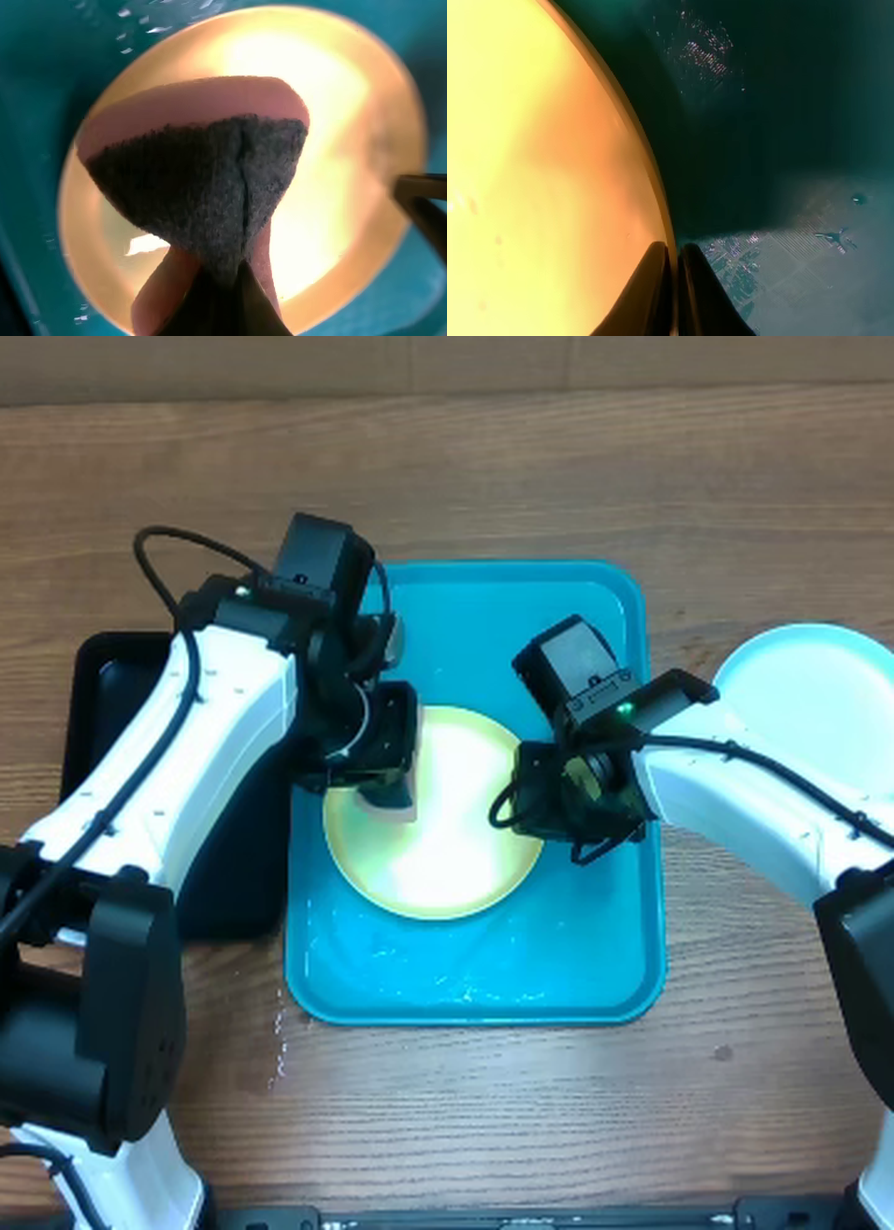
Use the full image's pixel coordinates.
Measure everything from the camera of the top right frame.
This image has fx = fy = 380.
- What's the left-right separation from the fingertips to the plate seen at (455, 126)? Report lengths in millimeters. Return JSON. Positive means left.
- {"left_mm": 66}
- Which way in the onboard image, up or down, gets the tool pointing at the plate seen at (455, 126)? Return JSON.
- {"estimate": "up"}
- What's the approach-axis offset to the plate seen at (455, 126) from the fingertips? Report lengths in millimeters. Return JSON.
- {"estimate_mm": 31}
